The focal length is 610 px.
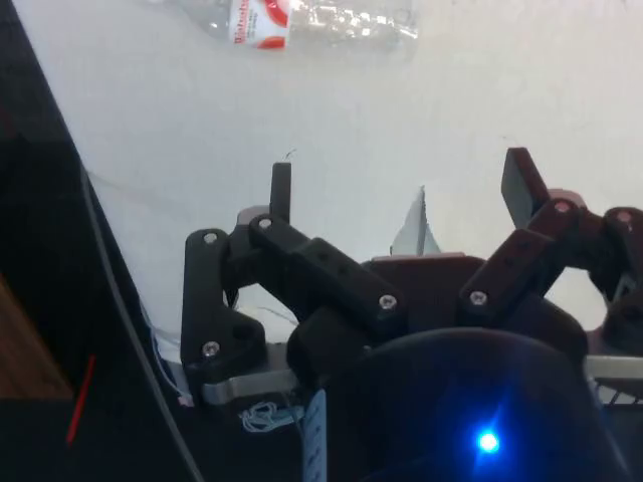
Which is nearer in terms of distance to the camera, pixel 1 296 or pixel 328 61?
pixel 328 61

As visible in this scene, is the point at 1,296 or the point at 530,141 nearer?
the point at 530,141

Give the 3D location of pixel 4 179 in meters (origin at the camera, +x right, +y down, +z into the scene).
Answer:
(-0.695, -0.158, 1.343)

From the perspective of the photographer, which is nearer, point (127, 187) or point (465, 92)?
point (465, 92)

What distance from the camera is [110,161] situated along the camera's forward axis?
672mm

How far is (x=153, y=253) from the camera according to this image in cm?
78.3

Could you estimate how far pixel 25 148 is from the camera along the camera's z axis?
1.390 metres

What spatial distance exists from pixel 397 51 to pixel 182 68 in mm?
204

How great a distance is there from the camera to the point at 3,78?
1.238 metres

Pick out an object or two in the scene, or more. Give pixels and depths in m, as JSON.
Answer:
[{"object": "bottle", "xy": [302, 19], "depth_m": 0.549}]

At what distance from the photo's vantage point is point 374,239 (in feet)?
2.473

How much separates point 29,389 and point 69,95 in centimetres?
68.1

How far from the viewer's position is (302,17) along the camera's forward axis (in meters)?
0.548

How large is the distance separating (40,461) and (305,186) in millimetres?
753

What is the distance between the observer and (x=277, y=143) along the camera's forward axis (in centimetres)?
65.0

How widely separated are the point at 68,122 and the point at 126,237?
17.2 cm

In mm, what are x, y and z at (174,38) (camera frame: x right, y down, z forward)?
(-136, -195, 563)

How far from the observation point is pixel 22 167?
4.454ft
